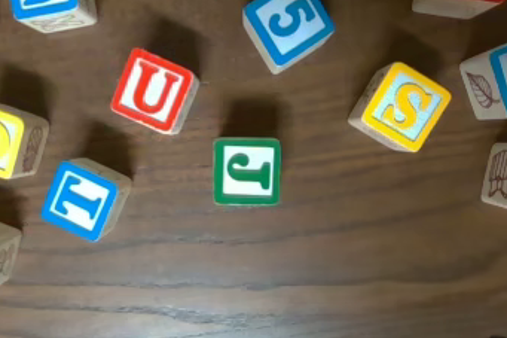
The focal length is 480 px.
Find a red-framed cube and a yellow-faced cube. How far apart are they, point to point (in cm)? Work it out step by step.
Red-framed cube: at (158, 85), depth ≈ 21.6 cm
Yellow-faced cube: at (3, 134), depth ≈ 22.3 cm
Gap across the image ≈ 7.6 cm
Depth gap = 22.3 − 21.6 = 0.7 cm
Straight-line distance = √(gap across the image² + depth gap²) = √(7.6² + 0.7²) = 7.6 cm
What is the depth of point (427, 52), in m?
0.235
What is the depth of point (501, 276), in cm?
25.1
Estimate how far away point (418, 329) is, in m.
0.258
